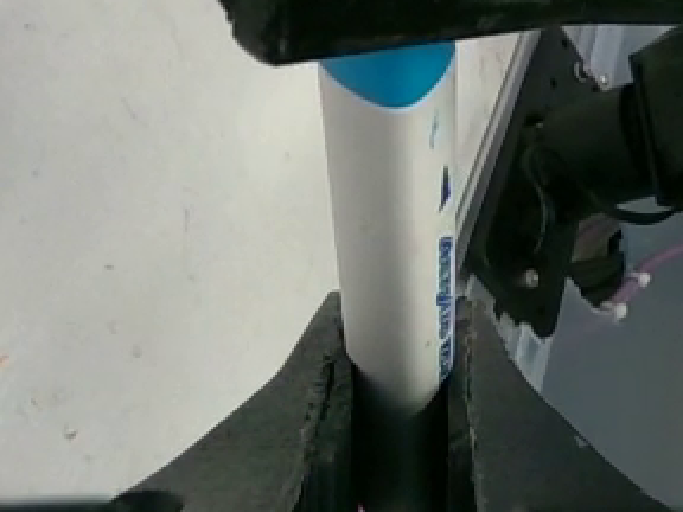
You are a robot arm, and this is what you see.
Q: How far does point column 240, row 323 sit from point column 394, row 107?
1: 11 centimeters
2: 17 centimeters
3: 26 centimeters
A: 3: 26 centimeters
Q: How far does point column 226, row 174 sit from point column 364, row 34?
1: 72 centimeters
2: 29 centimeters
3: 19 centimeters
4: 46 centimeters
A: 2: 29 centimeters
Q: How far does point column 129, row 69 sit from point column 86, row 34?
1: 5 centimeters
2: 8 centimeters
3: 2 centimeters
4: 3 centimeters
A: 3: 2 centimeters
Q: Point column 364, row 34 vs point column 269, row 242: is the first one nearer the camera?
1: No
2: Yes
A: 2: Yes
